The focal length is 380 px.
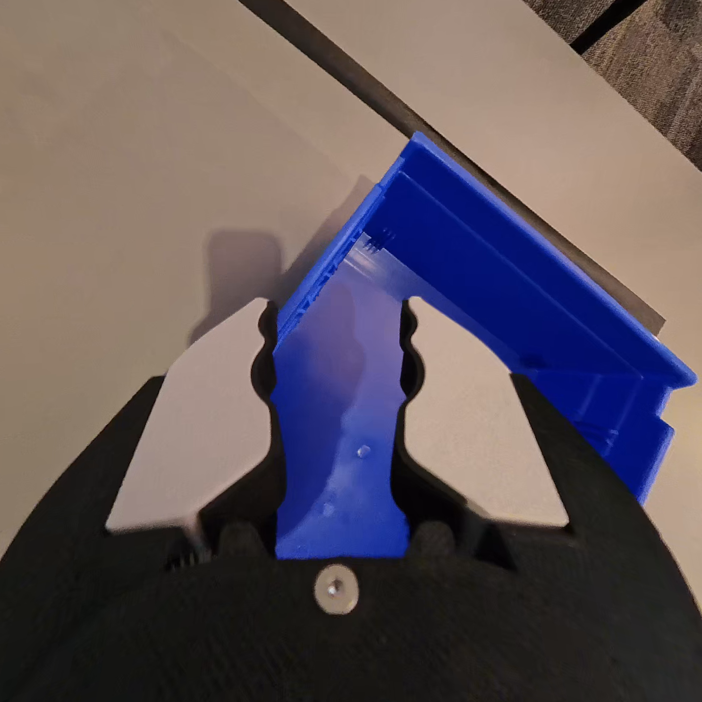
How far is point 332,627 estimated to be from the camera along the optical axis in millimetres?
49

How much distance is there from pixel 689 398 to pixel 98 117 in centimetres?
52.9

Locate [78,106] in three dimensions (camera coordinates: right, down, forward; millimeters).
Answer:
(-171, -154, 224)

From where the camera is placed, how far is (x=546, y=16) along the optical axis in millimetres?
1199

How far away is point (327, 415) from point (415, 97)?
255mm

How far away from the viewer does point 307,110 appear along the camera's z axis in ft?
0.866

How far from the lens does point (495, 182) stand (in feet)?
1.011

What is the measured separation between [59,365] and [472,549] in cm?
25.1

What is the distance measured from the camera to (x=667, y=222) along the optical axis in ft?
1.179

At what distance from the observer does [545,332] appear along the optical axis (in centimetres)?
26.3

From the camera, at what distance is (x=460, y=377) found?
9.5 cm

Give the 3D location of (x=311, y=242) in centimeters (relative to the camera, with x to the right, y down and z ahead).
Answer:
(-2.9, -7.9, 26.6)

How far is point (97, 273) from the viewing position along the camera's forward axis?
0.751 feet

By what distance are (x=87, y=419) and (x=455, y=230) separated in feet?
0.813

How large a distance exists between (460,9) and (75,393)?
16.12 inches

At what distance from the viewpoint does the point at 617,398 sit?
251 millimetres

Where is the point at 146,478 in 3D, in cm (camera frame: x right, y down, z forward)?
(-3.7, 2.3, 7.0)

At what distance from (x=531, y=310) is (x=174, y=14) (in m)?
0.312
